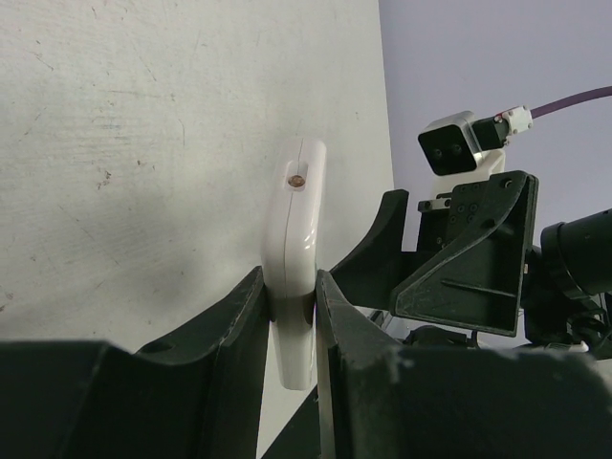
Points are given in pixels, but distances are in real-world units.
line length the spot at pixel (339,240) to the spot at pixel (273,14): 11.0 inches
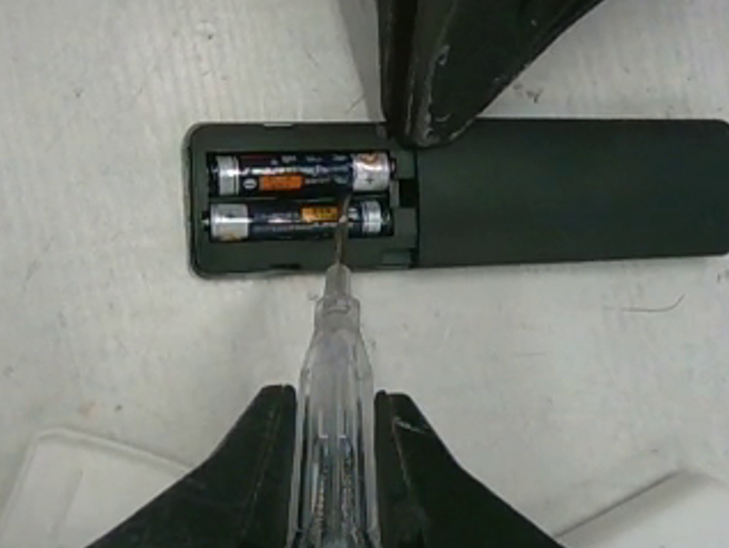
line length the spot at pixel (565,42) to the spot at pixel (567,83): 0.5 inches
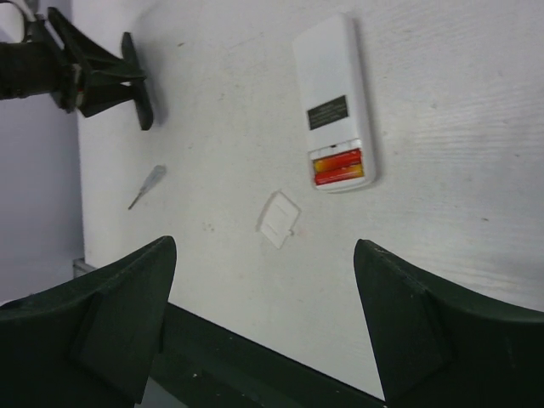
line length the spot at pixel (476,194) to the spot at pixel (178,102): 13.9 inches
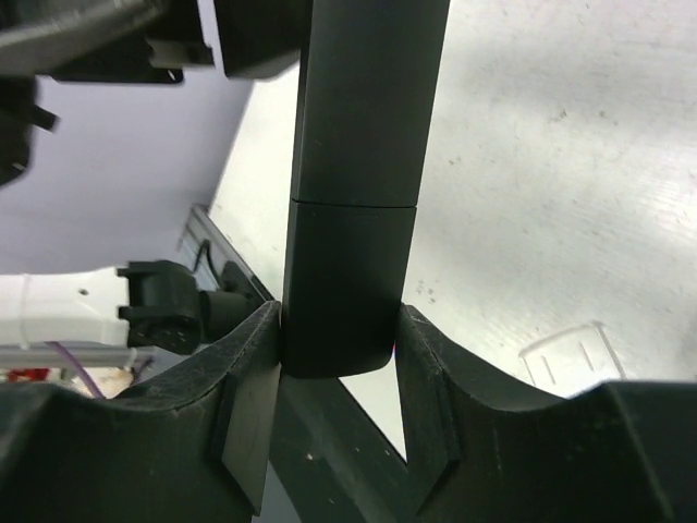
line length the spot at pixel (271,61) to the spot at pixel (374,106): 2.6 inches
